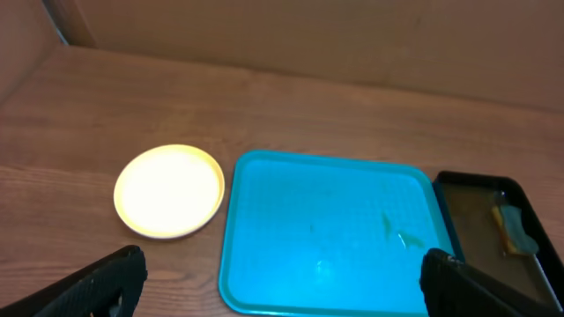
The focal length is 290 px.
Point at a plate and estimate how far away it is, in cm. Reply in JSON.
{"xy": [169, 190], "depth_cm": 52.3}
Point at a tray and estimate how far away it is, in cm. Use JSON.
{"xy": [326, 219], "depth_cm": 53.1}
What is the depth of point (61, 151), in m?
0.54
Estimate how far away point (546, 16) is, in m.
0.62
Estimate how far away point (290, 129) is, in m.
0.66
